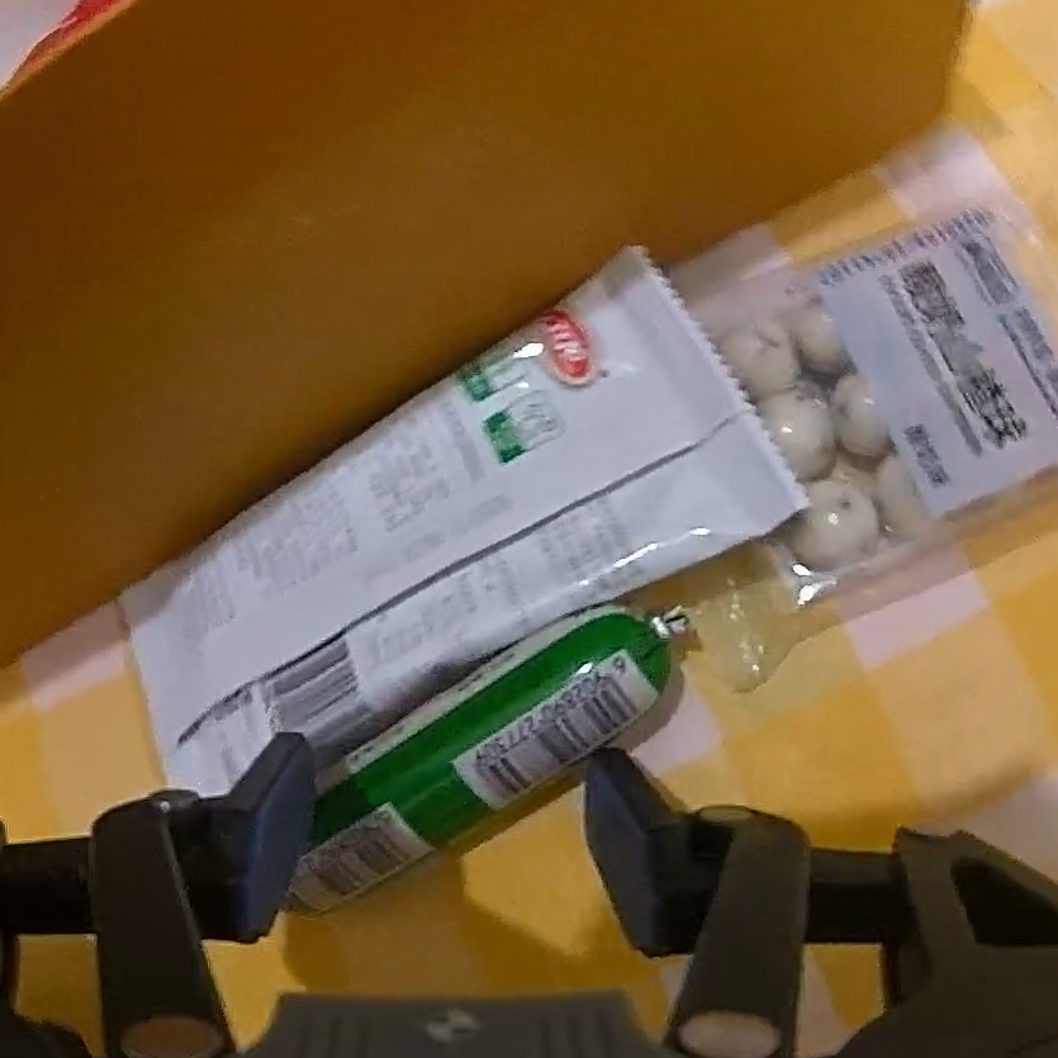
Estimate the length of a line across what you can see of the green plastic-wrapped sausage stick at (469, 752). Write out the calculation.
True size ≈ 2.2 cm
Edge pixels: (435, 699), (507, 810)
Size in the image = sqrt((507 - 435)^2 + (810 - 699)^2) = 132 px
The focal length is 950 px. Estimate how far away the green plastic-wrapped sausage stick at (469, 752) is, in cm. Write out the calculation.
Distance from the camera = focal length * true size / size in the image = 950 * 2.2 / 132 = 15.8 cm
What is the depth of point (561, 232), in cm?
16.1
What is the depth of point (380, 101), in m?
0.120
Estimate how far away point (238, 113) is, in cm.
11.2
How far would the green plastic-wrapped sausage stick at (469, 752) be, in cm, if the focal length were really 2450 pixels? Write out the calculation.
Distance from the camera = focal length * true size / size in the image = 2450 * 2.2 / 132 = 40.8 cm
